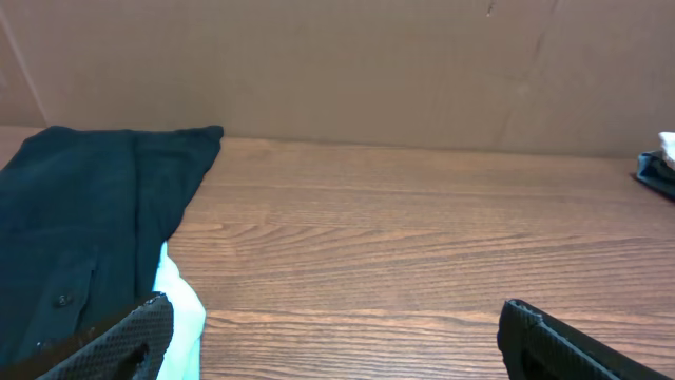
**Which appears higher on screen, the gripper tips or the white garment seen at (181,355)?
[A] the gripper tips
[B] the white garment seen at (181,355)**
A

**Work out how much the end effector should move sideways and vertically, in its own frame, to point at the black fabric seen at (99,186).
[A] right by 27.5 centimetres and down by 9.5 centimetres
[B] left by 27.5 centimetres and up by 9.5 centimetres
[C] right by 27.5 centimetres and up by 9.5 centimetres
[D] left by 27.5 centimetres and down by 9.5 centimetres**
D

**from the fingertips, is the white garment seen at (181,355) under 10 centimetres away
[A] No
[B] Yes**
A

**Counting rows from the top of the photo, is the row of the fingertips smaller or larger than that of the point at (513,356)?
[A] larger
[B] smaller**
B

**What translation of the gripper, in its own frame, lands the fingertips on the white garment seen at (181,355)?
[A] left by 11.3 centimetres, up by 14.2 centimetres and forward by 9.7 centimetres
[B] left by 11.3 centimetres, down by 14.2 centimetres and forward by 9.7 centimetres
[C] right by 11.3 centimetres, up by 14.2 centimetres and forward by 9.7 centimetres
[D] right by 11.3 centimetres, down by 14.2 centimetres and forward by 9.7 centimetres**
B

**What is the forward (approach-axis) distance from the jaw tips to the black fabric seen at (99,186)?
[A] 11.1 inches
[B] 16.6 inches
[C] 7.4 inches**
A

